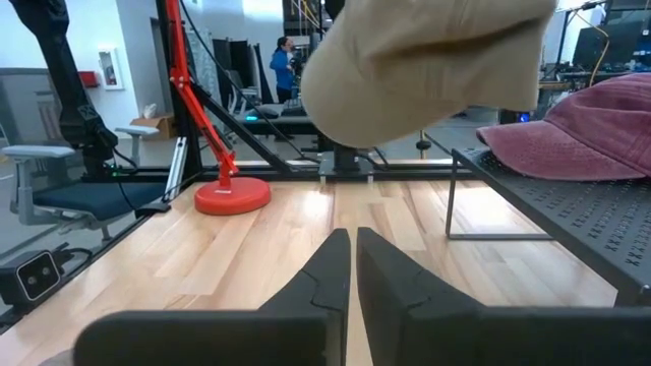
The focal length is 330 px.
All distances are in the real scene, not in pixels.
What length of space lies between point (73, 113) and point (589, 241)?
93.7cm

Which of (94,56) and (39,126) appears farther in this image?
(94,56)

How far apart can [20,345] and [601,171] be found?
594mm

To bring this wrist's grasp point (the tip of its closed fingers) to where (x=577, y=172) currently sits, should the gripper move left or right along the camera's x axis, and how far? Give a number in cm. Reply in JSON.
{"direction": "right", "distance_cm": 24.3}

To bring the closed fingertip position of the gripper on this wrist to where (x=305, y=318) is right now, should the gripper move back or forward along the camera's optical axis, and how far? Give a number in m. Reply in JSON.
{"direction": "back", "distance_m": 0.075}

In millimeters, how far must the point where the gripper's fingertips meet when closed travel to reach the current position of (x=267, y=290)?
315

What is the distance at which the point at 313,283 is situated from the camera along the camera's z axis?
0.221 feet

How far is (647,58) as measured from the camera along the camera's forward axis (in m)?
3.550

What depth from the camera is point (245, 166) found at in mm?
823

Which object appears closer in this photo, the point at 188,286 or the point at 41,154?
the point at 188,286

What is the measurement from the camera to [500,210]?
1.932 ft

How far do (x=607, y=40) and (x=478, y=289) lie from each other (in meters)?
4.524

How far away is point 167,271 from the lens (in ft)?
1.425

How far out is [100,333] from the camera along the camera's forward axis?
1.39 inches

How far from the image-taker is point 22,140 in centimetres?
148.9

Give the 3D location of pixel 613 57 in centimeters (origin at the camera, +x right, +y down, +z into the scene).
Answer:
(318.7, -139.6, 356.3)

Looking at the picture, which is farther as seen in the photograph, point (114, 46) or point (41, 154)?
point (114, 46)

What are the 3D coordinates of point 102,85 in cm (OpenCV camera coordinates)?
(-326.6, -148.0, 485.8)

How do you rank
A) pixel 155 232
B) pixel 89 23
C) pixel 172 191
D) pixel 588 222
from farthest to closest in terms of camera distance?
pixel 89 23, pixel 172 191, pixel 155 232, pixel 588 222

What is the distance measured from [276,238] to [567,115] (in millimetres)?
406

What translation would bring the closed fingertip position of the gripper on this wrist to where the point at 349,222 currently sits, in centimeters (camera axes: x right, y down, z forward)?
(3.6, 4.4, 45.3)

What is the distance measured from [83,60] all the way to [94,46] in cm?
25.3

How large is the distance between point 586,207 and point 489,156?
16.3cm

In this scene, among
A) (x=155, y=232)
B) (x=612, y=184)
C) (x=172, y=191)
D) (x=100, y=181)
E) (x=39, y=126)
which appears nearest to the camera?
(x=612, y=184)

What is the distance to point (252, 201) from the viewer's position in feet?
2.027

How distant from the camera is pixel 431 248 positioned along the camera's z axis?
0.474 m

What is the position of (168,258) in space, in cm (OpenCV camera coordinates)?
(-21.8, 10.5, 46.7)
